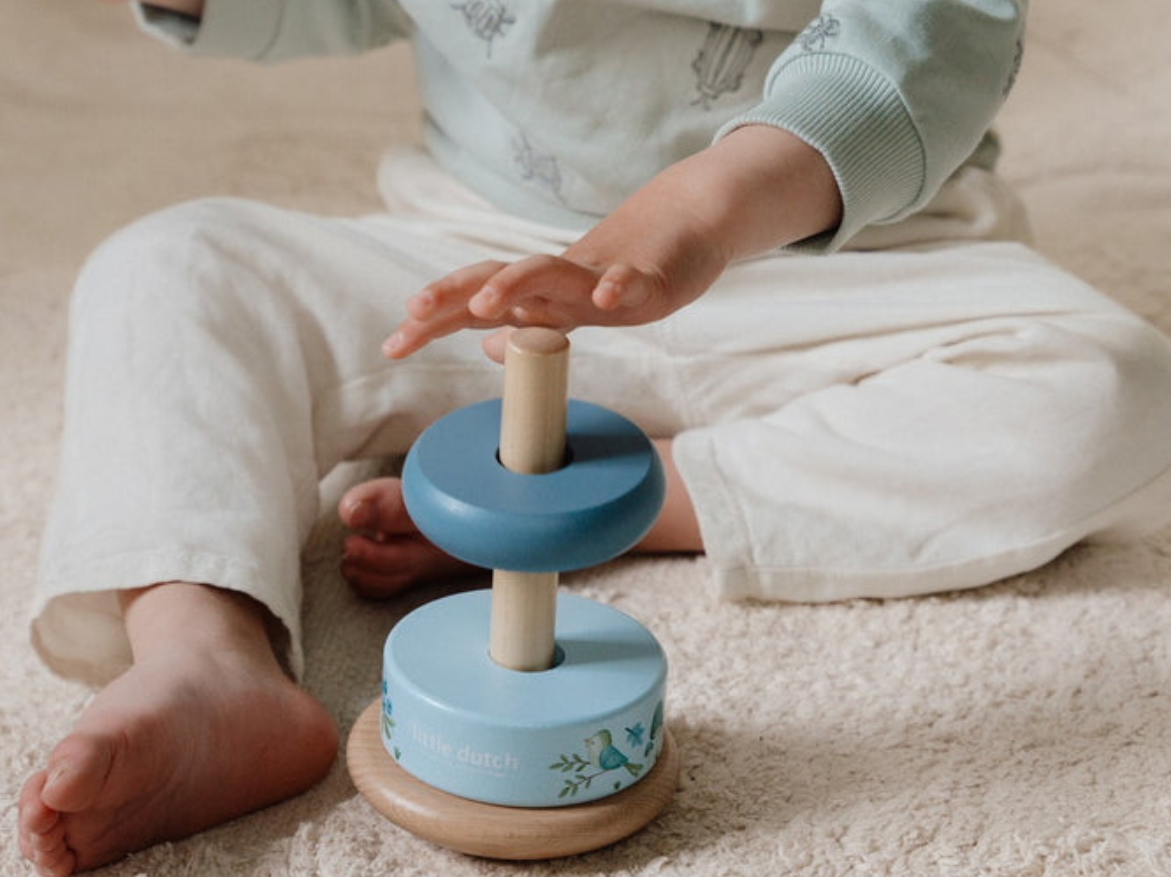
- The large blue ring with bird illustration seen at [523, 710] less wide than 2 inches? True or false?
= false
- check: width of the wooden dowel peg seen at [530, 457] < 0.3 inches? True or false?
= false
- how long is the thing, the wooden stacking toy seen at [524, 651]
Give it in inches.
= 7
